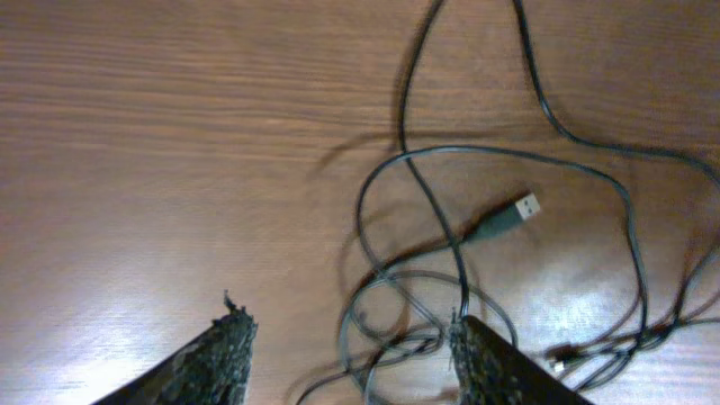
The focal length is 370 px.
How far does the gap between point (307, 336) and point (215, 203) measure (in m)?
0.110

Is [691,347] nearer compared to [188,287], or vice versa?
[188,287]

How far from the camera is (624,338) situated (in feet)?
0.876

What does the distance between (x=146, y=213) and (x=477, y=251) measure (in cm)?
21.2

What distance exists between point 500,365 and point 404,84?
0.577 ft

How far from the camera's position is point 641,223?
0.245 m

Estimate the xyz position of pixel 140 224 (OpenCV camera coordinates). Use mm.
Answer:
(-138, 13, 226)

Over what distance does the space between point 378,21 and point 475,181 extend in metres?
0.111

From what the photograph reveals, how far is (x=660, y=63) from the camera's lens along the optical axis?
220 millimetres

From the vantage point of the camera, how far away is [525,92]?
0.219m

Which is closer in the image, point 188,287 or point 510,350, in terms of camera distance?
point 510,350

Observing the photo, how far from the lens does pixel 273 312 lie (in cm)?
24.6

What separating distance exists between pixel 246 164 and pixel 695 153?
0.943ft

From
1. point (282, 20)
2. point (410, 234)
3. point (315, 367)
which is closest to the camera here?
point (282, 20)

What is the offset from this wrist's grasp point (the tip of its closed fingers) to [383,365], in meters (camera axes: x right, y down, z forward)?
(0.017, 0.082, 0.166)

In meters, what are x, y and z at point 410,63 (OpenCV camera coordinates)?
(0.028, -0.081, 0.212)

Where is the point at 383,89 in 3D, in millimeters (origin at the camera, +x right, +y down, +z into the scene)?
(13, -67, 214)

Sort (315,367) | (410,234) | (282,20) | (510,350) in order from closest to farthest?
(510,350), (282,20), (410,234), (315,367)

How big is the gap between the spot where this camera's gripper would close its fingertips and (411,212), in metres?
0.145

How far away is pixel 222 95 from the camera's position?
21.0 centimetres

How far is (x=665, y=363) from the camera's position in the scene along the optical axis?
275 millimetres

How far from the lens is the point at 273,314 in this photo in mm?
247

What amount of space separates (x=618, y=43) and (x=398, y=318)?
22.0cm

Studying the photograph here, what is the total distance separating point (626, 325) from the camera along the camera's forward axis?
264mm

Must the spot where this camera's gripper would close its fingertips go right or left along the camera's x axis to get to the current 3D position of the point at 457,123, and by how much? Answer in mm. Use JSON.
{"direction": "right", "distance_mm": 59}

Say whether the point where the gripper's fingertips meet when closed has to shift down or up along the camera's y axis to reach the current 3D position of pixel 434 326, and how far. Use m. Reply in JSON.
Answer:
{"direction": "down", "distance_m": 0.053}
